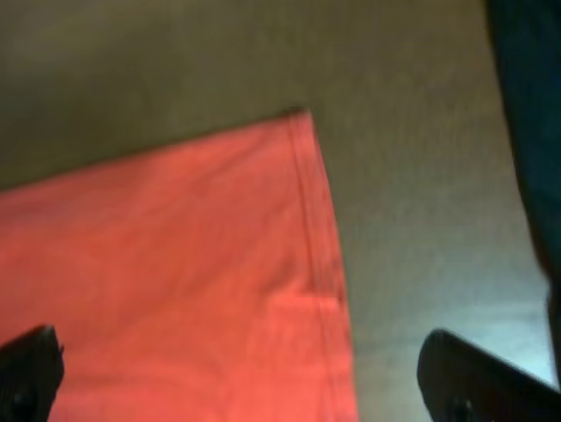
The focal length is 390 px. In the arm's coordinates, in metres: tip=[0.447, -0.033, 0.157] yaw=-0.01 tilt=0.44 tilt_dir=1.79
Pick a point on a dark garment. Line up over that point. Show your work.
Dark garment: pixel (558, 28)
Going straight down, the gripper lands at: (268, 258)
Gap right in the image ≈ 0.175 m
Gap up in the image ≈ 0.144 m
Image right, in the arm's axes = (cos(yaw), sin(yaw)) = (cos(-0.01), sin(-0.01)) = (1.000, -0.010)
Image up, in the arm's axes = (-sin(yaw), cos(yaw)) = (0.010, 1.000)
Move = gap right × image right + gap up × image up = 0.175 × (1.000, -0.010) + 0.144 × (0.010, 1.000) = (0.176, 0.142) m
Goal = tip + move = (0.447, -0.033) + (0.176, 0.142) = (0.623, 0.109) m
Length of the move = √(0.176² + 0.142²) = 0.226 m
Already lined up (within 0.02 m)? 0.226 ≥ 0.02, so no
